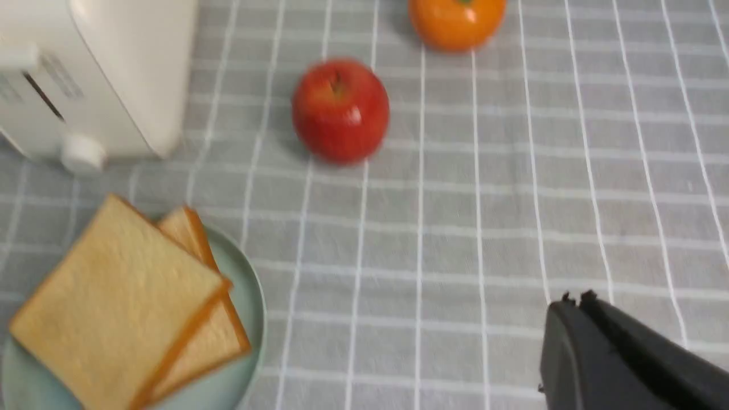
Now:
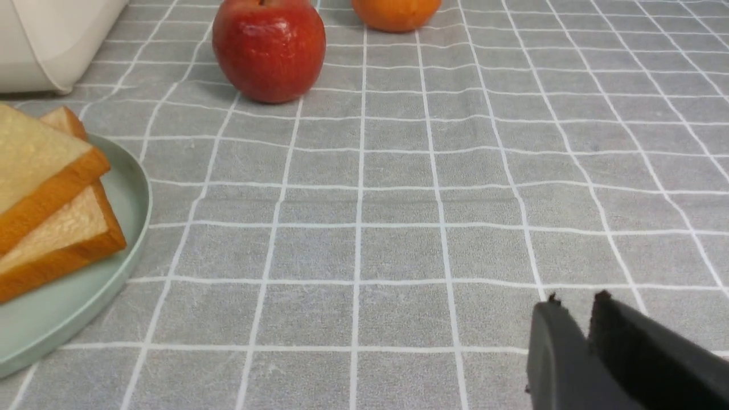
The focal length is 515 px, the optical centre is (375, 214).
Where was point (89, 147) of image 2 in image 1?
[219, 278]
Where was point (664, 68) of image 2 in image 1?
[709, 120]
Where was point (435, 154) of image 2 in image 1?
[482, 237]
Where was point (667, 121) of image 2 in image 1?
[695, 195]
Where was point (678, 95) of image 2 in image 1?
[714, 157]
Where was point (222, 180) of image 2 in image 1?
[310, 262]
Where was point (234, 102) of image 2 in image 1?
[310, 162]
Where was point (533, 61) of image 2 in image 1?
[584, 102]
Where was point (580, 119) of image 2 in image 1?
[614, 193]
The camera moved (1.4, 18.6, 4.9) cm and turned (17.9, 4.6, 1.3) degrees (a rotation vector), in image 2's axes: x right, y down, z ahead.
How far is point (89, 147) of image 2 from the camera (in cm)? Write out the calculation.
Match in image 1: (219, 278)
Lens distortion: small
Without the rotation = (219, 278) rotated by (-17.9, -4.6, -1.3) degrees = (158, 464)
Disparity in y = 464 - 147 = 317 px
Pixels from centre = 464 - 214 = 250 px
Depth = (focal length · move down - pixels from centre · move ahead) / disparity = (515 · 18.6 - 250 · 4.9) / 317 = (9579 - 1225) / 317 = 8354 / 317 = 26.4 cm
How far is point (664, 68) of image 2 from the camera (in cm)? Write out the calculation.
Match in image 1: (709, 120)
Lens distortion: small
Without the rotation = (709, 120) rotated by (-17.9, -4.6, -1.3) degrees = (650, 276)
Disparity in y = 276 - 68 = 208 px
Pixels from centre = 276 - 214 = 62 px
Depth = (focal length · move down - pixels from centre · move ahead) / disparity = (515 · 18.6 - 62 · 4.9) / 208 = (9579 - 303.8) / 208 = 9275.2 / 208 = 44.6 cm
